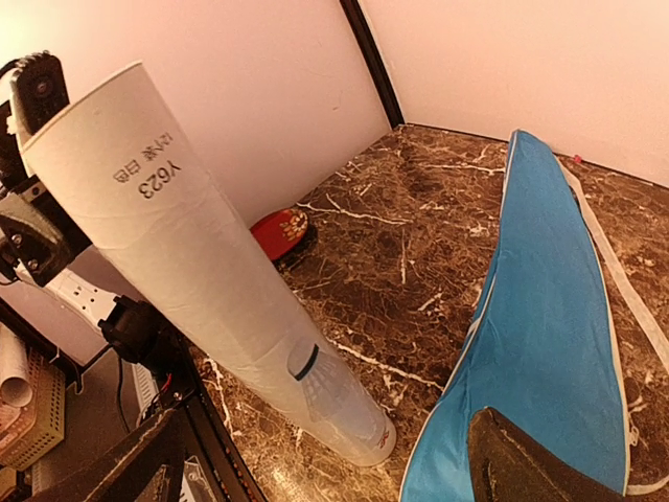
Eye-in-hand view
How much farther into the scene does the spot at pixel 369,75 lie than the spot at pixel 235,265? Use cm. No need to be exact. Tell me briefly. The spot at pixel 369,75 is farther by 67 centimetres.
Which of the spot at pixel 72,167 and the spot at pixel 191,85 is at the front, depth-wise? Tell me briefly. Should be the spot at pixel 72,167.
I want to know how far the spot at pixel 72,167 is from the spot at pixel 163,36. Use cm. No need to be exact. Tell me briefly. Estimated: 61 centimetres.
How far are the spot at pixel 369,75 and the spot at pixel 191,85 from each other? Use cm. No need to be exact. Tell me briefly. Around 45 centimetres.
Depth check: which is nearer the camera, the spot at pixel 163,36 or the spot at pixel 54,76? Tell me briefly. Should be the spot at pixel 54,76.
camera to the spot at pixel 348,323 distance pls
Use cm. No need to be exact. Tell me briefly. Somewhere near 49 centimetres.
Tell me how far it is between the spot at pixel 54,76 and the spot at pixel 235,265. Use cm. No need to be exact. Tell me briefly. Looks like 18 centimetres.
